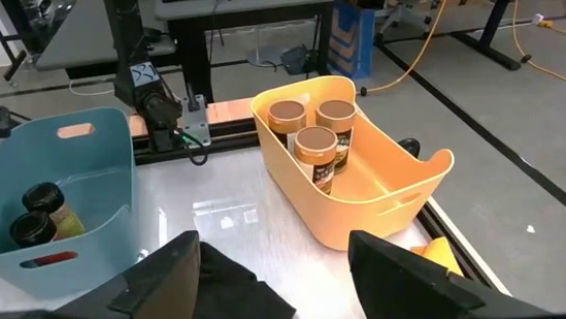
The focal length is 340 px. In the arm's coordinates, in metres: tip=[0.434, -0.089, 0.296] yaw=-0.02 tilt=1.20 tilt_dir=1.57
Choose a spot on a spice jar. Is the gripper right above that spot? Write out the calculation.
Spice jar: at (317, 140)
Spot straight below the gripper: below the picture
Error right in the picture ≈ 0.074 m
Error up in the picture ≈ 0.309 m
Picture right, in the arm's axes = (cos(yaw), sin(yaw)) = (cos(-0.02), sin(-0.02)) = (1.000, -0.020)
Picture up, in the arm's axes = (-sin(yaw), cos(yaw)) = (0.020, 1.000)
Move = error right × picture right + error up × picture up = 0.074 × (1.000, -0.020) + 0.309 × (0.020, 1.000) = (0.080, 0.308) m
Goal = tip + move = (0.434, -0.089) + (0.080, 0.308) = (0.514, 0.219) m
Length of the move = √(0.080² + 0.308²) = 0.318 m
Lined up (within 0.02 m)? 0.318 ≥ 0.02, so no
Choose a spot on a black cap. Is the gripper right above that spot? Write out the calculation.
Black cap: at (44, 196)
Spot straight below the gripper: below the picture
Error right in the picture ≈ -0.271 m
Error up in the picture ≈ 0.229 m
Picture right, in the arm's axes = (cos(yaw), sin(yaw)) = (cos(-0.02), sin(-0.02)) = (1.000, -0.020)
Picture up, in the arm's axes = (-sin(yaw), cos(yaw)) = (0.020, 1.000)
Move = error right × picture right + error up × picture up = -0.271 × (1.000, -0.020) + 0.229 × (0.020, 1.000) = (-0.266, 0.234) m
Goal = tip + move = (0.434, -0.089) + (-0.266, 0.234) = (0.168, 0.145) m
Length of the move = √((-0.266)² + 0.234²) = 0.354 m
Lined up (within 0.02 m)? 0.354 ≥ 0.02, so no
